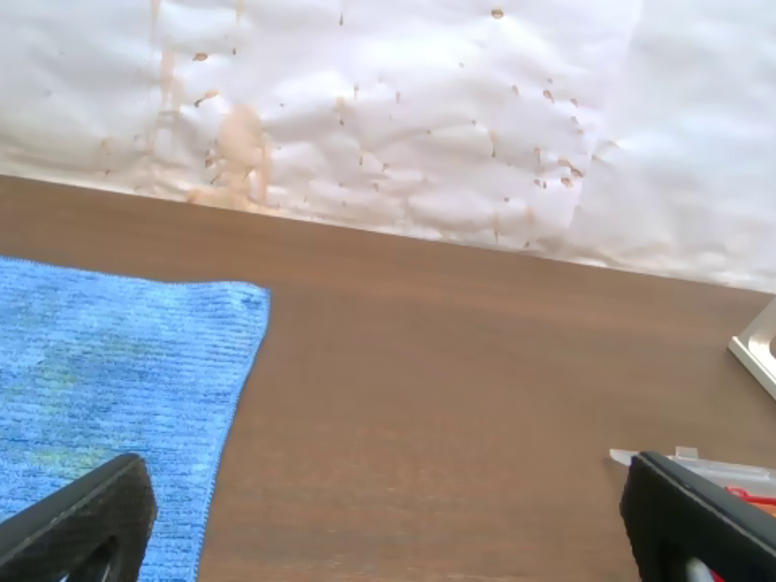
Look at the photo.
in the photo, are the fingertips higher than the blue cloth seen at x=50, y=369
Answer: no
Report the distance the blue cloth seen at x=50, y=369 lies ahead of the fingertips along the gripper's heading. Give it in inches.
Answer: 7.7
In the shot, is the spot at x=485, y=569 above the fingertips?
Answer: no
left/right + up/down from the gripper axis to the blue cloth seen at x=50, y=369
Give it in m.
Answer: left by 0.223, down by 0.121
